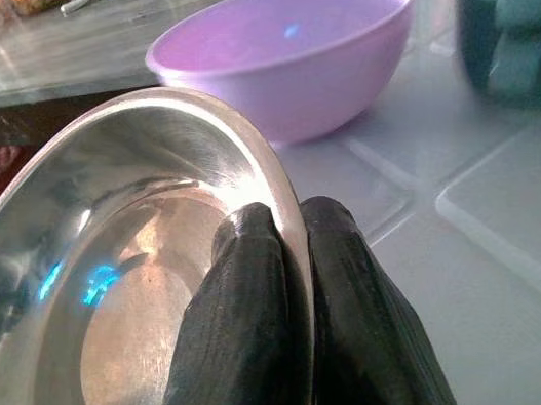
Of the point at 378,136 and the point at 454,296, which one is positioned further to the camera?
the point at 378,136

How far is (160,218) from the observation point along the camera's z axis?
6.01 inches

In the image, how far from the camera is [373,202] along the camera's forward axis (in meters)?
0.178

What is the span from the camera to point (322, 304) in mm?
65

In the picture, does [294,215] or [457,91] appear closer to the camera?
[294,215]

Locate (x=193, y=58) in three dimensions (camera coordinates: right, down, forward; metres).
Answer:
(-0.046, -0.087, 0.247)

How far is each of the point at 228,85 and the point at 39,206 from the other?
87mm

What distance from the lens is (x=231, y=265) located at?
2.67 inches

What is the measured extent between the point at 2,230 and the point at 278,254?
0.429ft

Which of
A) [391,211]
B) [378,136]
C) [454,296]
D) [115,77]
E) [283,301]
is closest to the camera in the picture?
[283,301]

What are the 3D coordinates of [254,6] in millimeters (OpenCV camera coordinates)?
(-11, -127, 266)

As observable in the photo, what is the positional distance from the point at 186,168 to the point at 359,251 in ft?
0.285

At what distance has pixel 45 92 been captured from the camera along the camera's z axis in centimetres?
46.6

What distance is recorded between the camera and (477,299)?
0.135 m

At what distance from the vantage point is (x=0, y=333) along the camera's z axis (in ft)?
0.499

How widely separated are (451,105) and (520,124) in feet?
0.116

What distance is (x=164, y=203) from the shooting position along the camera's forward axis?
0.500ft

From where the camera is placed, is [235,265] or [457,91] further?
[457,91]

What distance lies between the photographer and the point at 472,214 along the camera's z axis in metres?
0.161

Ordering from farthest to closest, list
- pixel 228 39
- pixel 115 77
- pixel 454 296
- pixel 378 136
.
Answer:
pixel 115 77 > pixel 228 39 > pixel 378 136 > pixel 454 296

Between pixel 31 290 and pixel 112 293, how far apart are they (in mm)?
33

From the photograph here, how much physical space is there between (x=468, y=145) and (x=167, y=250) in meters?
0.141

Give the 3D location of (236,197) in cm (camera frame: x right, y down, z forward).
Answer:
(-1.0, -0.2, 12.5)
